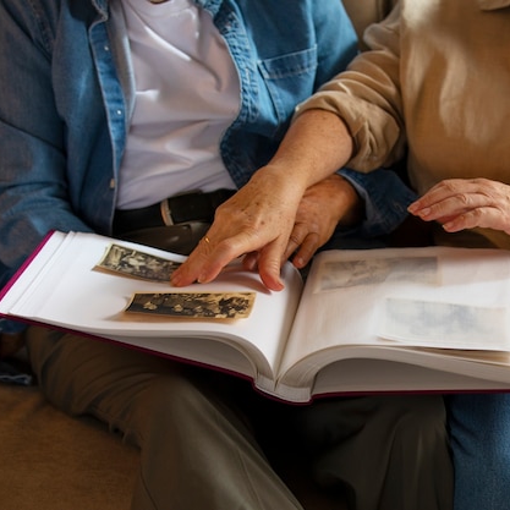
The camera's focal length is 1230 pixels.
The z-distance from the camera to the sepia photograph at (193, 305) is 1.25 metres.
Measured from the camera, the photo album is 1.26 metres away.
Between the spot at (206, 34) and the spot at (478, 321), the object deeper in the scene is the spot at (206, 34).
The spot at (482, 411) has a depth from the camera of 1.29 metres.
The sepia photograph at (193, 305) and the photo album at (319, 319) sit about 0.13 metres from each other.
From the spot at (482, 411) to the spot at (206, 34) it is 0.57 metres.
